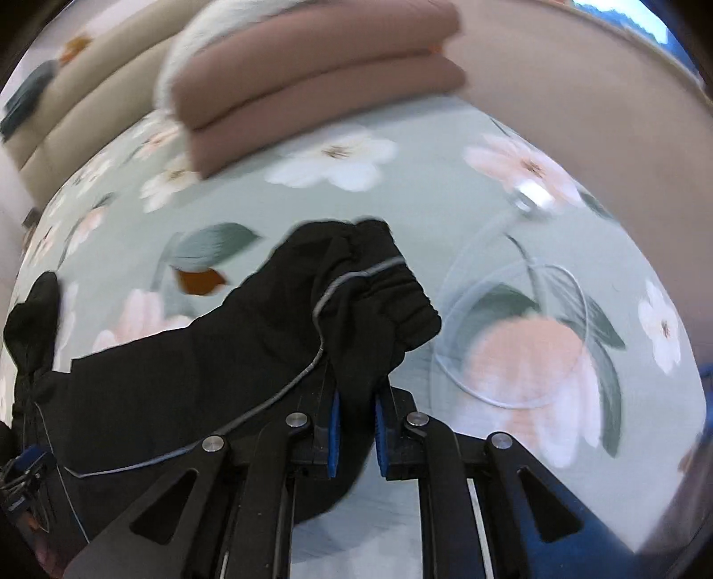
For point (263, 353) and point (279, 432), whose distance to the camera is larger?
Point (263, 353).

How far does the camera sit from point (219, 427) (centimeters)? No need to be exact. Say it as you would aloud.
Eighteen centimetres.

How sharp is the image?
It is somewhat soft, with the background blurrier than the gripper.

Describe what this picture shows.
A two-fingered gripper is at a piece of dark clothing with light piping, with a coiled white cable and a folded pinkish-brown stack also on the floral fabric.

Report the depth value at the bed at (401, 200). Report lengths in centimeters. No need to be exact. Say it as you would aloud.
Thirty-three centimetres.

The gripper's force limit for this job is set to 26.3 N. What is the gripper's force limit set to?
26.3 N

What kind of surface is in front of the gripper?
It is a bed-like surface covered in pale green fabric with a floral print.

